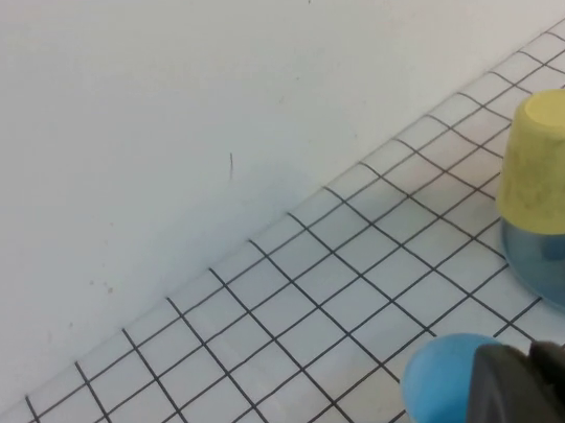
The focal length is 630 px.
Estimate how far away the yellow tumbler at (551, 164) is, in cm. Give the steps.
Actual size ≈ 10.5 cm
Edge pixels: (549, 234), (554, 90)
Size in pixels = sqrt((554 - 549)^2 + (234 - 90)^2) = 144 px
Distance from the camera = focal length * actual size / size in pixels = 630 * 10.5 / 144 = 45.9 cm
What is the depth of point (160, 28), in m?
0.463
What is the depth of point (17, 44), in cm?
41.1
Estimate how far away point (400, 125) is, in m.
0.692
